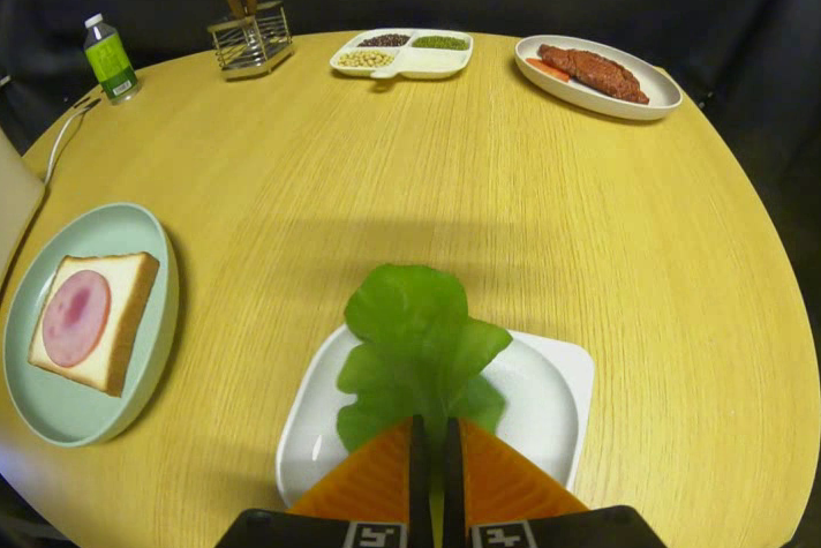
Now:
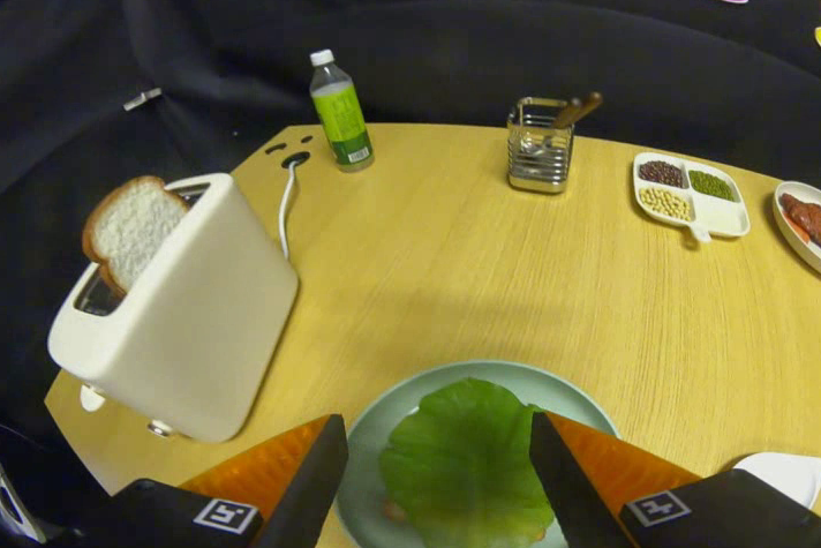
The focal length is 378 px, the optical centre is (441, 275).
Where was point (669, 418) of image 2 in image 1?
[269, 249]
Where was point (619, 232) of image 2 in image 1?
[304, 91]
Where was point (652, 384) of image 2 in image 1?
[260, 215]
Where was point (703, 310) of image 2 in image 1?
[360, 141]
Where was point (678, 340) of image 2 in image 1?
[311, 171]
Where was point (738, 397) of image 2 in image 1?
[381, 224]
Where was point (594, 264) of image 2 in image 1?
[255, 122]
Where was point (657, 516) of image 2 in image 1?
on the gripper
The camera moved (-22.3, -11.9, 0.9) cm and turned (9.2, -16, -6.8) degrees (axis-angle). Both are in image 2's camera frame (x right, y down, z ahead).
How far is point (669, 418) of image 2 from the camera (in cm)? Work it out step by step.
In image 1: (269, 249)
Lens distortion: too large to triangulate
Depth by eye ≈ 23.9 cm
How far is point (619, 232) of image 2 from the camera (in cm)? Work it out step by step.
In image 1: (304, 91)
Lens distortion: too large to triangulate
Depth by eye ≈ 39.0 cm
